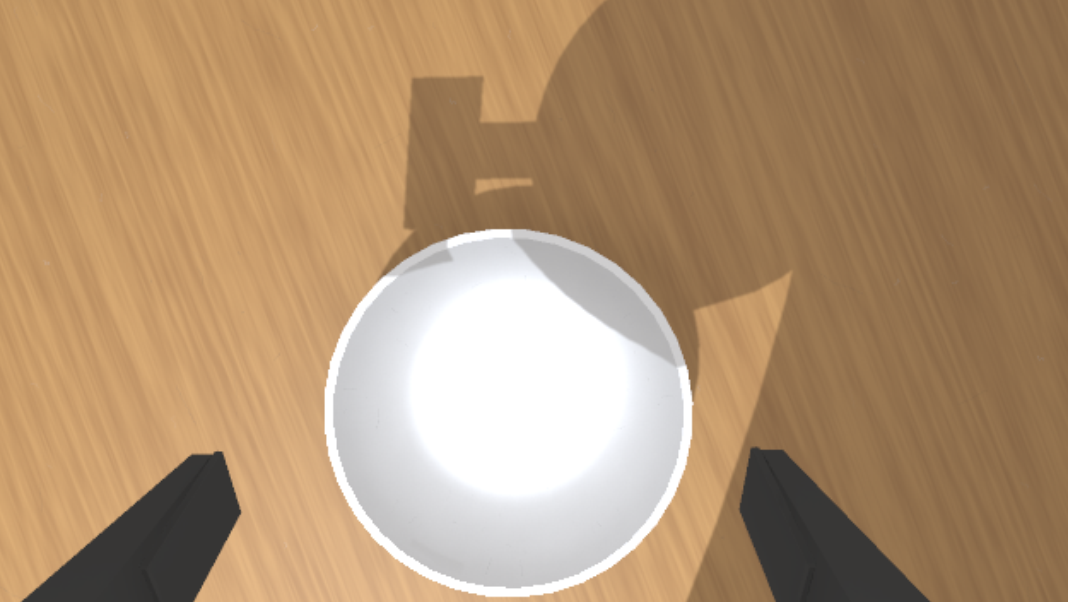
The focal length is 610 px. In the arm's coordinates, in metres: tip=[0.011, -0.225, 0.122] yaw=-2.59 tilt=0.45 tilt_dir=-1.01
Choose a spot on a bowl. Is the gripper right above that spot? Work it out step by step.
Bowl: pixel (508, 413)
Going straight down, the gripper lands at: (508, 385)
Error right in the picture ≈ 0.000 m
Error up in the picture ≈ -0.010 m
Picture right, in the arm's axes = (cos(yaw), sin(yaw)) = (cos(-2.59), sin(-2.59)) = (-0.852, -0.524)
Picture up, in the arm's axes = (-sin(yaw), cos(yaw)) = (0.524, -0.852)
Move = error right × picture right + error up × picture up = 0.000 × (-0.852, -0.524) + (-0.010) × (0.524, -0.852) = (-0.005, 0.009) m
Goal = tip + move = (0.011, -0.225) + (-0.005, 0.009) = (0.006, -0.216) m
Length of the move = √((-0.005)² + 0.009²) = 0.010 m
Lined up (within 0.02 m)? 0.010 < 0.02, so yes
